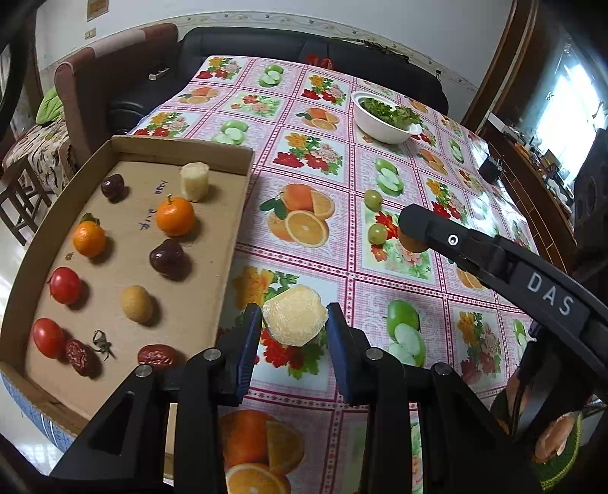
**Question:** depth of the surface at <199, 362>
A. 120 mm
B. 42 mm
C. 202 mm
D. 71 mm
**Answer:** D

**Question:** How much larger is the depth of the surface at <397, 217> than that of the surface at <123, 364>?
A. 89 mm
B. 155 mm
**Answer:** B

**Question:** Checking: how far is the surface at <357, 345> from the surface at <199, 362>?
A. 112 mm
B. 58 mm
**Answer:** B

**Question:** Is the separation between the surface at <357, 345> and the camera under 40 mm?
A. Yes
B. No
**Answer:** B

